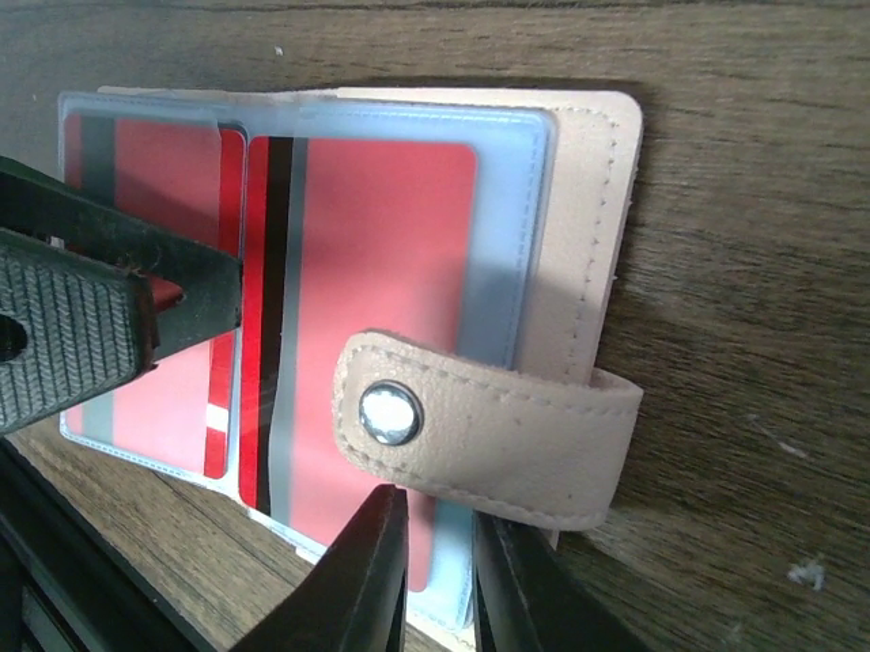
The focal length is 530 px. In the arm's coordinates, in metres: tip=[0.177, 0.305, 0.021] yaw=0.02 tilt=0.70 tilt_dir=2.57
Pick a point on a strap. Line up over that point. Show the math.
Strap: pixel (518, 447)
Going straight down, the gripper lands at: (445, 514)
Error right in the image ≈ 0.020 m
Error up in the image ≈ 0.020 m
Image right, in the arm's axes = (cos(yaw), sin(yaw)) = (cos(0.02), sin(0.02)) = (1.000, 0.020)
Image up, in the arm's axes = (-sin(yaw), cos(yaw)) = (-0.020, 1.000)
Move = error right × image right + error up × image up = 0.020 × (1.000, 0.020) + 0.020 × (-0.020, 1.000) = (0.020, 0.020) m
New position = tip + move = (0.177, 0.305) + (0.020, 0.020) = (0.197, 0.325) m
Distance to move = √(0.020² + 0.020²) = 0.028 m
Lined up to begin with (within 0.02 m)? 0.028 ≥ 0.02, so no
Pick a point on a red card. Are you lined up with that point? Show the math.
Red card: pixel (165, 173)
Going straight down, the gripper lands at: (445, 514)
Error right in the image ≈ -0.073 m
Error up in the image ≈ 0.068 m
Image right, in the arm's axes = (cos(yaw), sin(yaw)) = (cos(0.02), sin(0.02)) = (1.000, 0.020)
Image up, in the arm's axes = (-sin(yaw), cos(yaw)) = (-0.020, 1.000)
Move = error right × image right + error up × image up = -0.073 × (1.000, 0.020) + 0.068 × (-0.020, 1.000) = (-0.074, 0.067) m
New position = tip + move = (0.177, 0.305) + (-0.074, 0.067) = (0.103, 0.372) m
Distance to move = √((-0.074)² + 0.067²) = 0.100 m
Lined up (within 0.02 m)? 0.100 ≥ 0.02, so no
